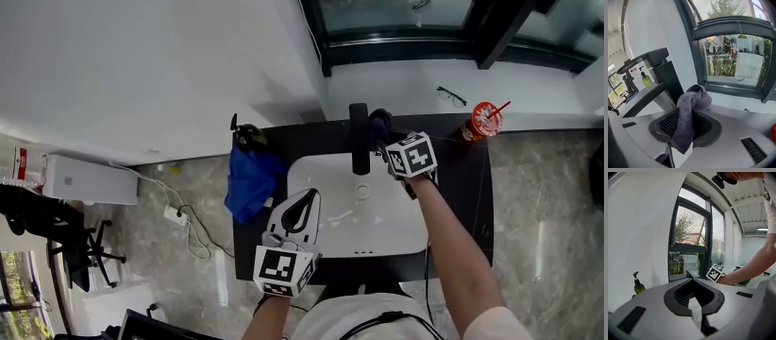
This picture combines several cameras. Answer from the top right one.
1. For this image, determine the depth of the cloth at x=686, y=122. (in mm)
~82 mm
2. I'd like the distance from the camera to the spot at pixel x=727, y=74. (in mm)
~559 mm
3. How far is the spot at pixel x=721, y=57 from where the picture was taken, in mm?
~484 mm
